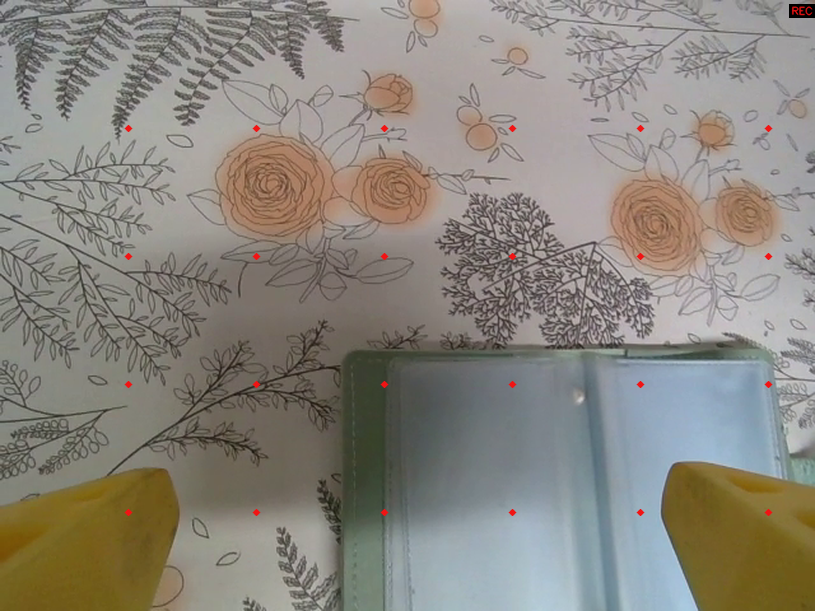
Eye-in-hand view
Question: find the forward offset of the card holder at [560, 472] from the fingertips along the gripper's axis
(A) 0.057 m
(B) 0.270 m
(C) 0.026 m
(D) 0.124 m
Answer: (A) 0.057 m

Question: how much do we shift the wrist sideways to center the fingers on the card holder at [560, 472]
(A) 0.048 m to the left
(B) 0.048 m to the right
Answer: (B) 0.048 m to the right

